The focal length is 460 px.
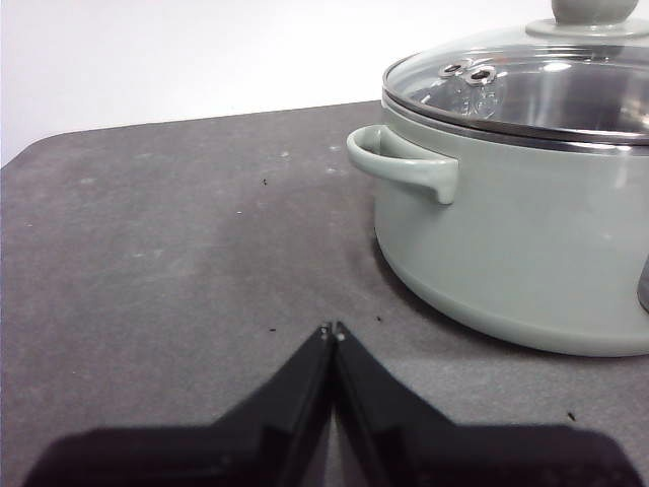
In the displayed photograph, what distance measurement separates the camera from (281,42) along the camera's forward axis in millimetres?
711

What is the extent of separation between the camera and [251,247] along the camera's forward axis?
1.307 feet

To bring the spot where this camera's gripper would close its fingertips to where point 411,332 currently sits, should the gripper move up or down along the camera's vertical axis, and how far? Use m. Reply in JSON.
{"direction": "down", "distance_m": 0.030}

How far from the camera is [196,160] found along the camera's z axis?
0.581 meters

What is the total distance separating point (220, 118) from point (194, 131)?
0.064 meters

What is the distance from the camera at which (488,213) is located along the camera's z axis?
0.759ft

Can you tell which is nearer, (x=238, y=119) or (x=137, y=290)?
(x=137, y=290)

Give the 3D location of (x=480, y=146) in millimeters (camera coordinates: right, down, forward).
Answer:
(71, -46, 220)

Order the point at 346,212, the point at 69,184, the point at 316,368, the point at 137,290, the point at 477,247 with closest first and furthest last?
the point at 316,368 → the point at 477,247 → the point at 137,290 → the point at 346,212 → the point at 69,184

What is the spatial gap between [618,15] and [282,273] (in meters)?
0.272

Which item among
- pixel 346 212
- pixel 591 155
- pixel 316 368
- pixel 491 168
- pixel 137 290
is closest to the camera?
pixel 316 368

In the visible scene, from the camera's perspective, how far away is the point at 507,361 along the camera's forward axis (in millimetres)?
273

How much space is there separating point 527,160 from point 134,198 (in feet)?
1.367

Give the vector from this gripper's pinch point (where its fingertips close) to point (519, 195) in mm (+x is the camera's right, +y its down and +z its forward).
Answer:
(89, -50, 85)

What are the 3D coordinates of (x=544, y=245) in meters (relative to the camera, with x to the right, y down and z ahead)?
(0.102, 0.000, 0.223)

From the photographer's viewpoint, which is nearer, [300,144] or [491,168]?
[491,168]

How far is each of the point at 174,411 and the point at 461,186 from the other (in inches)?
7.80

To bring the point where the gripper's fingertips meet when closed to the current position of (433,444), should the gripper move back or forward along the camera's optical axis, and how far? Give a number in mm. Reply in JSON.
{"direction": "back", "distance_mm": 78}

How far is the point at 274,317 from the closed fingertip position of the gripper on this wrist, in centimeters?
19.3

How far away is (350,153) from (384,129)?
40mm

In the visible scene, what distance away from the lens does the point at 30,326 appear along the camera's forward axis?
12.87 inches

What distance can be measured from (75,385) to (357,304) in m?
0.184

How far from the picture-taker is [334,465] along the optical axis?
227 mm

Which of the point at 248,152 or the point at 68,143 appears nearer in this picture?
the point at 248,152

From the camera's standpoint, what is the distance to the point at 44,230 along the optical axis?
0.448 metres

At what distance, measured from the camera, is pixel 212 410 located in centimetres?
25.7

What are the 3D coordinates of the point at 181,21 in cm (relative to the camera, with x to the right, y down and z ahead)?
(-21.9, -32.3, 67.2)
